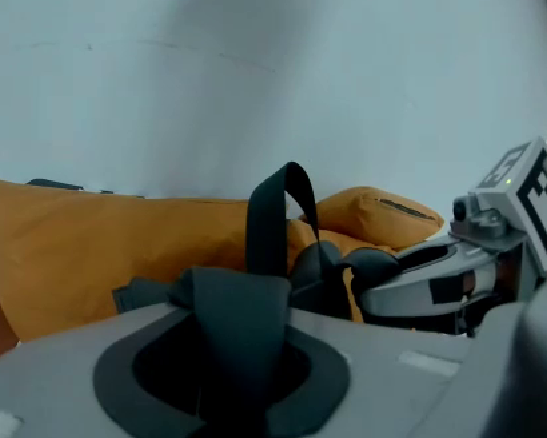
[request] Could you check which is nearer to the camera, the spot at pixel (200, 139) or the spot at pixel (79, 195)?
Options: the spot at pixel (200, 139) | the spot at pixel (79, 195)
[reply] the spot at pixel (79, 195)
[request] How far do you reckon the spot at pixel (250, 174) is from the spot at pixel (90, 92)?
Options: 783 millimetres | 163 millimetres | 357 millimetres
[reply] 357 millimetres
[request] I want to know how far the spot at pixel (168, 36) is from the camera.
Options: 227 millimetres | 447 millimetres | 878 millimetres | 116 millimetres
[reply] 227 millimetres
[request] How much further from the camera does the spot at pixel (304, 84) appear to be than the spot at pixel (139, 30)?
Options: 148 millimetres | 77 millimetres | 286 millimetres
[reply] 148 millimetres
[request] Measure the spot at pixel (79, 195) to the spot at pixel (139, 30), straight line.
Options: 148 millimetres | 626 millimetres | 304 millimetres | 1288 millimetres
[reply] 304 millimetres
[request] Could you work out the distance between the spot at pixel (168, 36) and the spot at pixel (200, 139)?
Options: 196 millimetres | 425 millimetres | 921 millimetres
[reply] 196 millimetres
